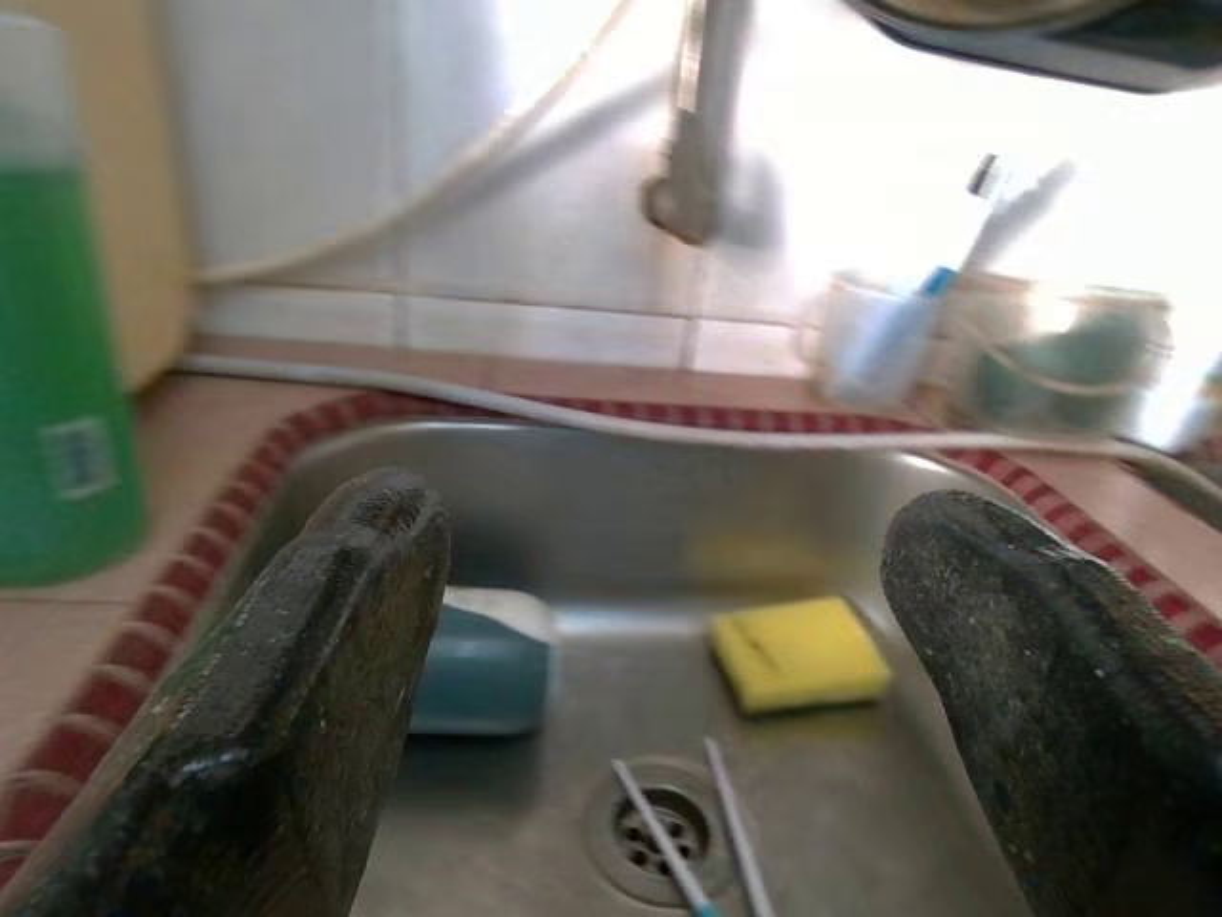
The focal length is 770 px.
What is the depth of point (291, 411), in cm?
40.0
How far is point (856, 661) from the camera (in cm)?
47.0
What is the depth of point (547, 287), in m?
0.493
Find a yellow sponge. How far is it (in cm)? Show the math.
Position in the image: (795, 654)
Opposite edges: (721, 664), (873, 645)
Size in the image = sqrt((873 - 721)^2 + (664 - 645)^2) = 153 px
True size ≈ 9.7 cm
Depth = focal length * true size / size in the image = 770 * 9.7 / 153 = 48.8 cm
